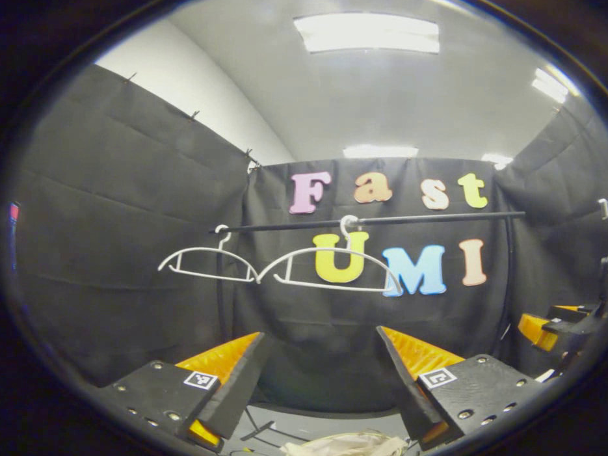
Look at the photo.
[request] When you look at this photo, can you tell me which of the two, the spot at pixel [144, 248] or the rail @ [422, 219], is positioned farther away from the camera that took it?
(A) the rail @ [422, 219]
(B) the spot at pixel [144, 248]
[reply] (B) the spot at pixel [144, 248]
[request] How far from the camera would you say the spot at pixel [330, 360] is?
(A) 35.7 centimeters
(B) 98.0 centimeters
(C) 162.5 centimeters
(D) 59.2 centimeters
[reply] (B) 98.0 centimeters
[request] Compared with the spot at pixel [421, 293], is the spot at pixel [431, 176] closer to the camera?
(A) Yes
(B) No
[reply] (B) No
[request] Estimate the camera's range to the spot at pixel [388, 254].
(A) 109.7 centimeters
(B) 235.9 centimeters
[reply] (A) 109.7 centimeters
